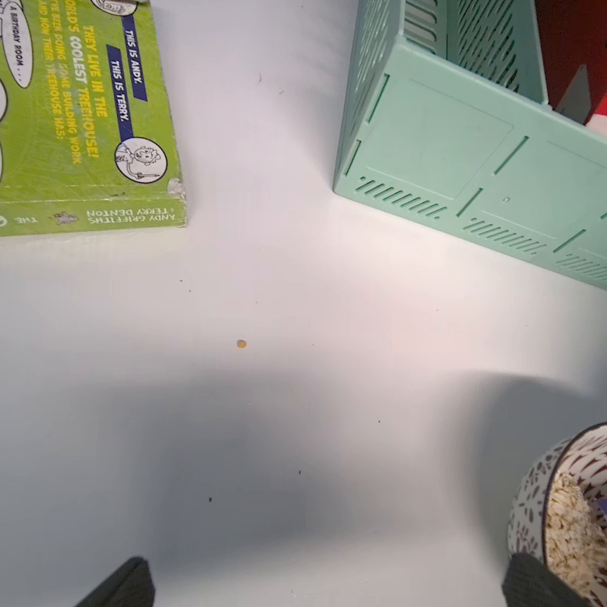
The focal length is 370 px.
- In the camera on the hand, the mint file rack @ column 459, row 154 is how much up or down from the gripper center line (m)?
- up 0.088 metres
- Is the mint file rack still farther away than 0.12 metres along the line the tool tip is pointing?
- yes
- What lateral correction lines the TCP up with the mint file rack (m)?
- right 0.071 metres
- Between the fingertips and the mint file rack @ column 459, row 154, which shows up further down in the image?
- the fingertips
